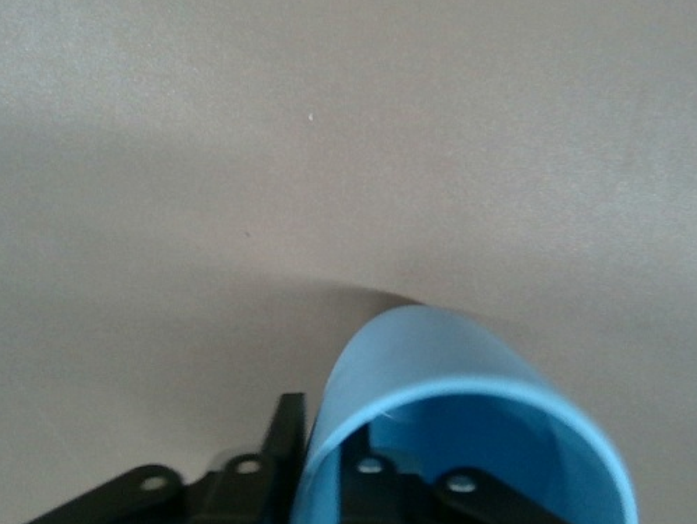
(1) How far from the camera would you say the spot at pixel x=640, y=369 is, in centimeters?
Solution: 21.1 centimeters
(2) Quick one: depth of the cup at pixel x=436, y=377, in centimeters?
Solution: 12.7 centimeters
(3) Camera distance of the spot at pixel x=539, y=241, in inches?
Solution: 8.0 inches
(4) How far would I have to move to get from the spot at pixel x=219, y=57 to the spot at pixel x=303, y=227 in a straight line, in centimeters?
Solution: 6.9 centimeters
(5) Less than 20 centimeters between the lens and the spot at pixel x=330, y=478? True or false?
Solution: true
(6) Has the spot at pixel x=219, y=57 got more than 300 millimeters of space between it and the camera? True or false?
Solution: false
